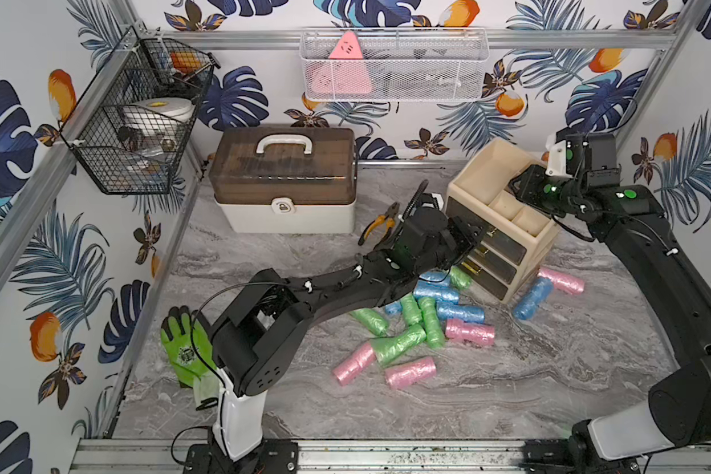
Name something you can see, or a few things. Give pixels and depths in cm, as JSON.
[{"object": "pink roll", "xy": [365, 353], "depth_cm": 87.4}, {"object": "pink roll", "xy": [479, 335], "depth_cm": 88.7}, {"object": "pink roll", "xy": [566, 283], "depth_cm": 96.7}, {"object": "pink triangle", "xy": [346, 75], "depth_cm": 91.0}, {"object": "white tape roll", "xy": [162, 112], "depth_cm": 82.0}, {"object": "black wire basket", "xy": [134, 125], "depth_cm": 82.1}]
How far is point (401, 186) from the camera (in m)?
1.188
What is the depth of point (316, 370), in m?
0.873
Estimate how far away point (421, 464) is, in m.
0.772
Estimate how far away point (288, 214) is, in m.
0.987
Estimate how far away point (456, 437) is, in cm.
79.6
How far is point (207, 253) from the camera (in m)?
1.050
